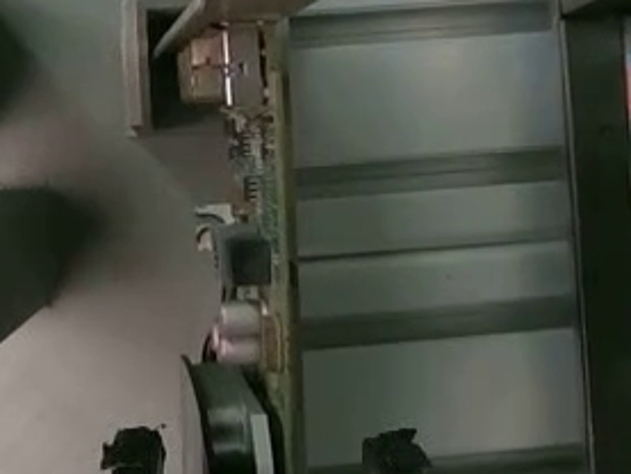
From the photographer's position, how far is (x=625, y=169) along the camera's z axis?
22.6cm

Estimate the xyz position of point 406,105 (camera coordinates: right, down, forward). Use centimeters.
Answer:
(2.3, -3.4, 23.7)

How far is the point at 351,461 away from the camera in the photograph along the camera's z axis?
0.791 feet

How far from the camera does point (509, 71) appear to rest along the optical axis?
240 millimetres

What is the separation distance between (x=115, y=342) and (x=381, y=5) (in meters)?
0.112

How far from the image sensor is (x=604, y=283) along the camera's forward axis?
22.9cm

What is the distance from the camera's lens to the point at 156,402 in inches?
9.11

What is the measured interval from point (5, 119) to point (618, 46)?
0.502 ft

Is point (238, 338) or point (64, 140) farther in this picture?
point (64, 140)

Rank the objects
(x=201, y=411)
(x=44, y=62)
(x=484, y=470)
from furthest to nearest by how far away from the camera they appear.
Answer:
(x=484, y=470)
(x=44, y=62)
(x=201, y=411)

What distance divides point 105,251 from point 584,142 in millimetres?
122

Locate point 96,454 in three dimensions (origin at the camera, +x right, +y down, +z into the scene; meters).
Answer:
(-0.057, 0.056, 0.230)

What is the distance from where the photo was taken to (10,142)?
0.727ft

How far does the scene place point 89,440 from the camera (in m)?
0.229

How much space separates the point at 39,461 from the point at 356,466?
0.270 feet

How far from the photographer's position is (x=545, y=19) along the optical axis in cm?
24.0

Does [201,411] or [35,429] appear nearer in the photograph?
[201,411]

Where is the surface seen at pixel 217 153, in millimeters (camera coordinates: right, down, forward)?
(-25, -21, 229)

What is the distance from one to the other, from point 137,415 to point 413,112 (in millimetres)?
106

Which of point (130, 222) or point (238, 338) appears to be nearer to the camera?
point (238, 338)

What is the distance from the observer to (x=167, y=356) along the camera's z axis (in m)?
0.231

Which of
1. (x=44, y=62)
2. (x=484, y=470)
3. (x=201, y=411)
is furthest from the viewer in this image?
(x=484, y=470)
